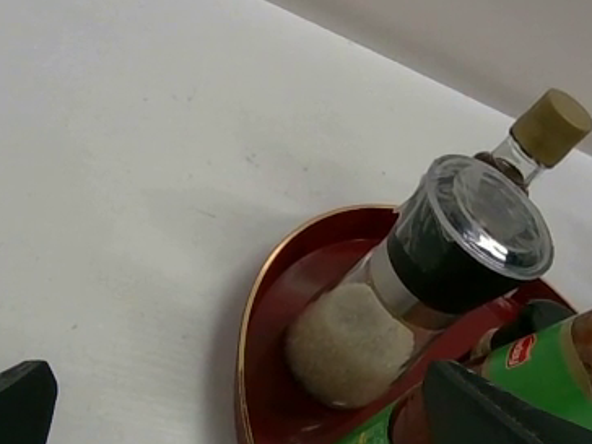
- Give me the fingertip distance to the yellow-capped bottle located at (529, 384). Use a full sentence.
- From the end effector fingertips to the yellow-capped bottle located at (529, 384) it is 10 cm.
